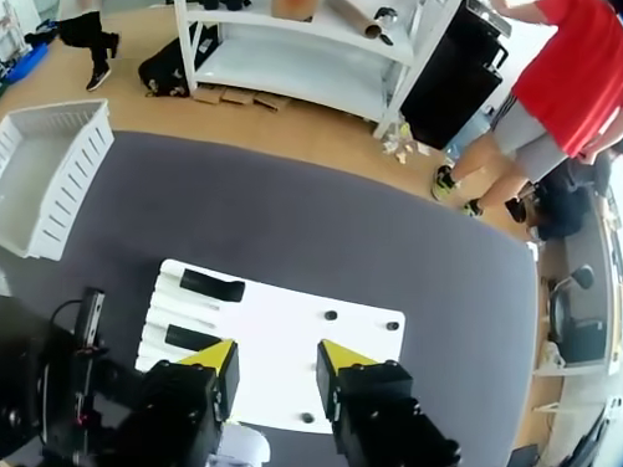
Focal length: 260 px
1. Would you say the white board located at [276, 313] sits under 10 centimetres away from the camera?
No
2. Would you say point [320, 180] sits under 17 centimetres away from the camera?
No
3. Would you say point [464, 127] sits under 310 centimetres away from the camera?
Yes
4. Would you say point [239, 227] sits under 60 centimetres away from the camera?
Yes
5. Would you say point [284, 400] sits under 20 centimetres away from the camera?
No
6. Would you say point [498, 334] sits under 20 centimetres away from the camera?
No
